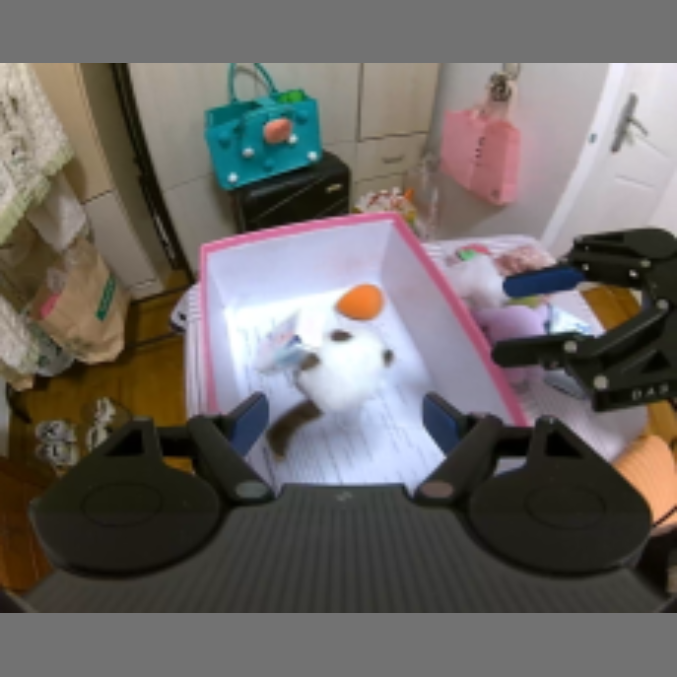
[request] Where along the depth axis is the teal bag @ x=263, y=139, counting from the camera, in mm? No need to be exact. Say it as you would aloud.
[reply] Six hundred seventy-six millimetres.
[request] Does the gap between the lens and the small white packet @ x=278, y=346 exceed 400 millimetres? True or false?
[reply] False.
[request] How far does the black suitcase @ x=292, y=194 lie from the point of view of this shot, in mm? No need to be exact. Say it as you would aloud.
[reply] Eight hundred fourteen millimetres.
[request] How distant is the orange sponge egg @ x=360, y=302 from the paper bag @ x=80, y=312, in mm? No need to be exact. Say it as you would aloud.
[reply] Eight hundred sixty millimetres.
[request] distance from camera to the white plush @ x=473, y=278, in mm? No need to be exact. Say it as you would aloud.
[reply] Three hundred forty-four millimetres.
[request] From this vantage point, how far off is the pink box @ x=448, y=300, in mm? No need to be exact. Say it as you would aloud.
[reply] Two hundred sixty-two millimetres.
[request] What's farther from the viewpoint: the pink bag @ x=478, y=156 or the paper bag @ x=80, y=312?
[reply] The pink bag.
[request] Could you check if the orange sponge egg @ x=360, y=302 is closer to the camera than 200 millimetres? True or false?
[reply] False.
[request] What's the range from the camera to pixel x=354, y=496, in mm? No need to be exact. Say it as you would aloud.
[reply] Fifty-six millimetres.
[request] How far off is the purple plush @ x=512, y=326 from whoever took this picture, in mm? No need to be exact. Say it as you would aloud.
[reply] Three hundred thirty-two millimetres.
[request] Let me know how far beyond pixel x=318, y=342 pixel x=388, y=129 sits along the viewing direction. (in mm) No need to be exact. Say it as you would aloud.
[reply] Seven hundred sixty-two millimetres.
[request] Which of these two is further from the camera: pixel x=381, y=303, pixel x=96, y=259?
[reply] Pixel x=96, y=259.
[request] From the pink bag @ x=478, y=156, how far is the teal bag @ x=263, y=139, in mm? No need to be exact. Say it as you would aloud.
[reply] Six hundred seventy-five millimetres.
